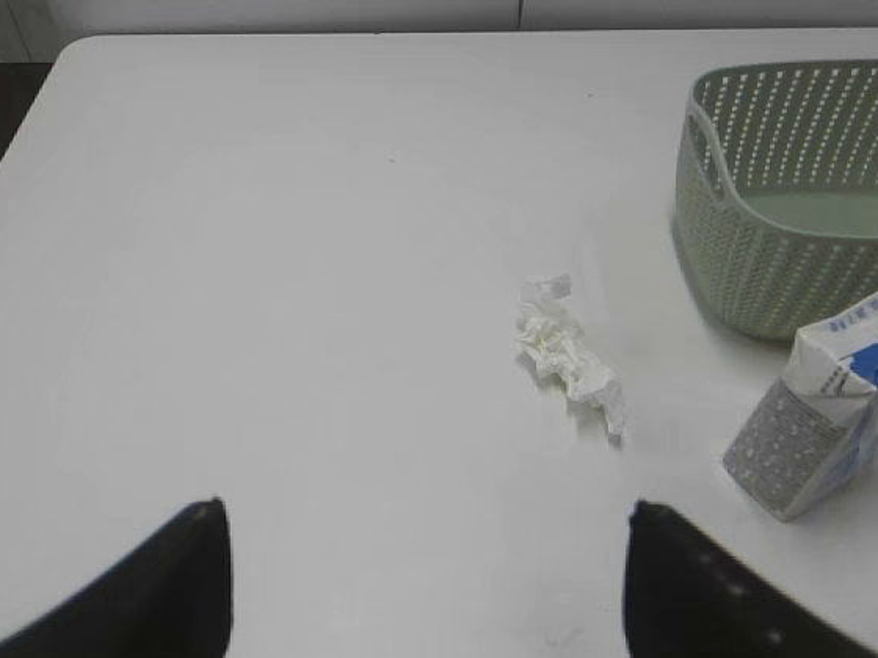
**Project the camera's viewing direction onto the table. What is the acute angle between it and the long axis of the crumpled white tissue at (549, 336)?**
26 degrees

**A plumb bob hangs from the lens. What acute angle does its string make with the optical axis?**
41 degrees

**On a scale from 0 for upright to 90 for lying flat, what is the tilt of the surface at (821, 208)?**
89 degrees

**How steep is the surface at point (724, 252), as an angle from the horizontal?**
83 degrees

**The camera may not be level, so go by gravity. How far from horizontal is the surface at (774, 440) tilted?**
87 degrees

